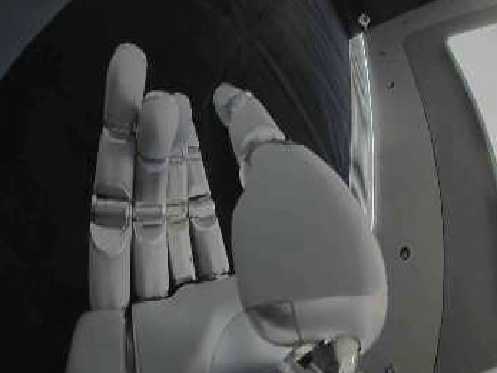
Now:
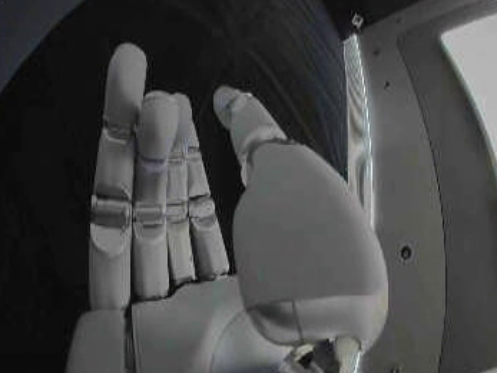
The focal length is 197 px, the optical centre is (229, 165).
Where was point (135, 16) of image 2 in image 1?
[144, 3]
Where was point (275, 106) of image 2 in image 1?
[280, 100]
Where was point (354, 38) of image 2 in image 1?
[360, 36]
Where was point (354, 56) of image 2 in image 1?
[360, 55]
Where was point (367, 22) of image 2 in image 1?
[374, 22]
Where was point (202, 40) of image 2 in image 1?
[210, 31]
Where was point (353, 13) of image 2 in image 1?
[360, 12]
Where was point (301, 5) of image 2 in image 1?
[308, 1]
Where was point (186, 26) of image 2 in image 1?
[194, 16]
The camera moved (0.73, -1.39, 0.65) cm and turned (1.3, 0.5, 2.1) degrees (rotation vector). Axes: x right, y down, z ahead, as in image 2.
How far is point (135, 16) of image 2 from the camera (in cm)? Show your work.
Same point in image 1: (144, 3)
Lens distortion: too large to triangulate
Estimated depth ≈ 51.3 cm
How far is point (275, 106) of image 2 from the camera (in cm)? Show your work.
Same point in image 1: (280, 100)
Lens distortion: too large to triangulate
Estimated depth ≈ 93.3 cm
